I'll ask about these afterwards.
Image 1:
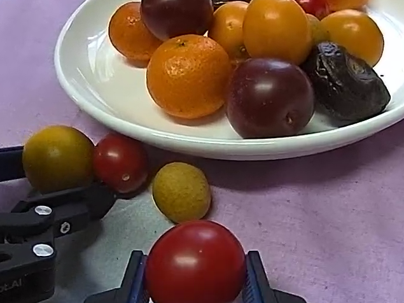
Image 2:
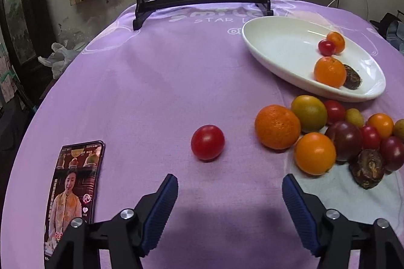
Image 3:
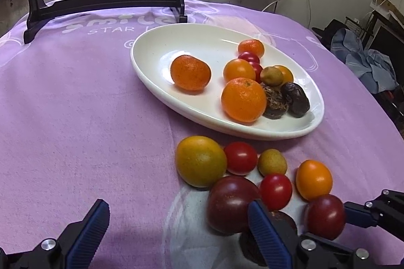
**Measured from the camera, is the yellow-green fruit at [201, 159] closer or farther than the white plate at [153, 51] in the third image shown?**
Closer

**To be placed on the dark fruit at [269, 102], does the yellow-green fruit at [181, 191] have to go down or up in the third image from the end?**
Up

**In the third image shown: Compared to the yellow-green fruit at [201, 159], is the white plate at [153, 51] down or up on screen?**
Up

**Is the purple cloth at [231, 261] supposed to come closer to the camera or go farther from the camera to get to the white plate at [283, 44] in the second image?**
Farther

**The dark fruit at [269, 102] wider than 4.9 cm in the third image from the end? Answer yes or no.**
No

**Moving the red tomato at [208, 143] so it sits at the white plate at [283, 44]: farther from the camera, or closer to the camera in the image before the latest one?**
Farther

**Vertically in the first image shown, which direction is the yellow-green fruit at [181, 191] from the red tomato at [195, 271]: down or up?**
Up

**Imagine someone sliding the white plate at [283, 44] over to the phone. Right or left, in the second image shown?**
Left

